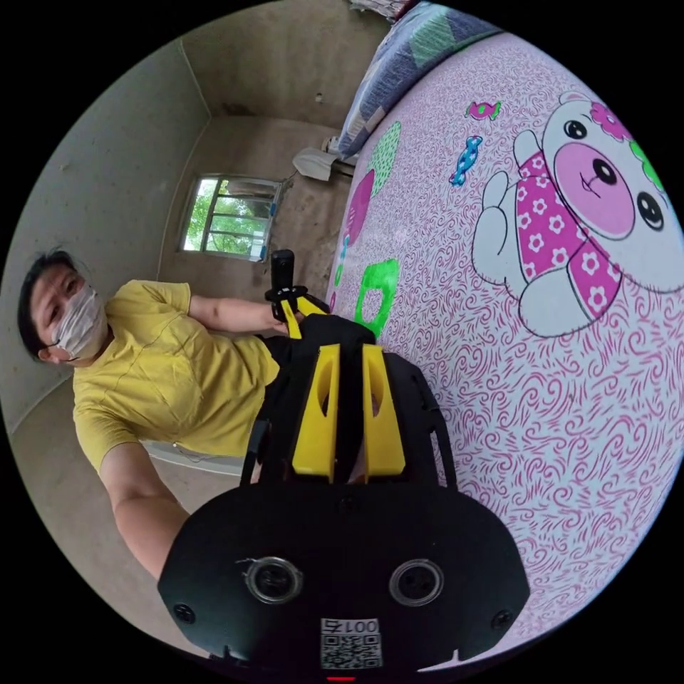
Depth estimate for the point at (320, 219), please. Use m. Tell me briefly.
The distance between the lens and the point at (320, 219) is 2.74 meters.
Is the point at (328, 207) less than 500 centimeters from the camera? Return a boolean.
True
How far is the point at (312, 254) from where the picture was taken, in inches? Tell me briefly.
From the viewpoint of this photo, the point at (312, 254) is 115 inches away.
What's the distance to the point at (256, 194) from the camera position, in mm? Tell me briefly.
Looking through the camera, the point at (256, 194) is about 2539 millimeters away.
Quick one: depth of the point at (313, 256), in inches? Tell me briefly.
The point at (313, 256) is at a depth of 116 inches.
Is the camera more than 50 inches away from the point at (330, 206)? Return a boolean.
True
